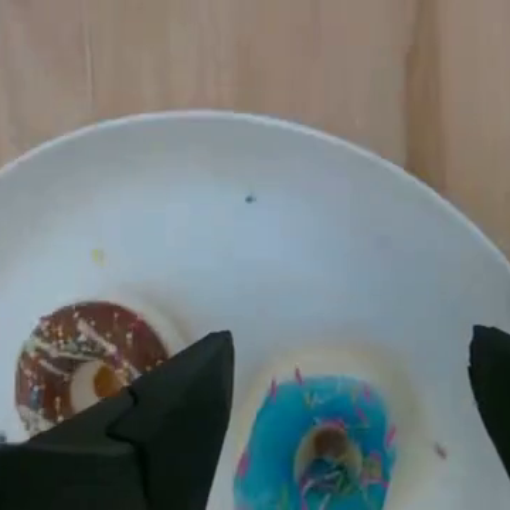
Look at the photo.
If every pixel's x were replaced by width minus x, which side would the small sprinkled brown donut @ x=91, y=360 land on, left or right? right
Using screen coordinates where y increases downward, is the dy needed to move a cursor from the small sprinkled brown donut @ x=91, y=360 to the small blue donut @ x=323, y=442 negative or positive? positive
